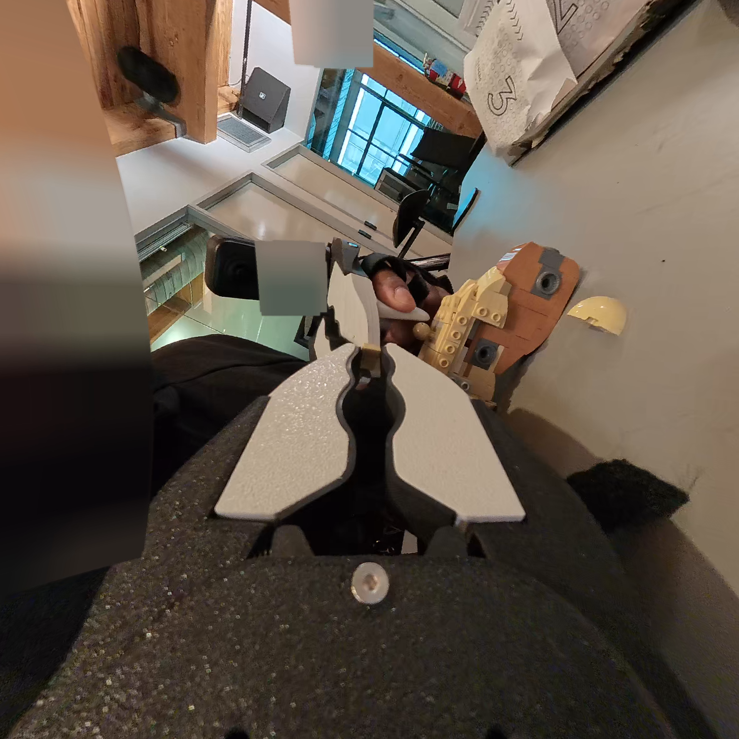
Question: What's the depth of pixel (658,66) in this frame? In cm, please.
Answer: 20.2 centimetres, roughly.

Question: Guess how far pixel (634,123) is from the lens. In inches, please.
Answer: 7.8 inches from the camera.

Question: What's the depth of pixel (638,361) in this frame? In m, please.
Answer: Roughly 0.121 metres from the viewpoint.

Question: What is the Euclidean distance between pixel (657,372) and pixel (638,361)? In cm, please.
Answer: Estimated: 1.0 centimetres.

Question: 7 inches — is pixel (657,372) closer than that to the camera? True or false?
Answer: true

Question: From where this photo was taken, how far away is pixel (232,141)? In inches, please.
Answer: About 129.8 inches from the camera.

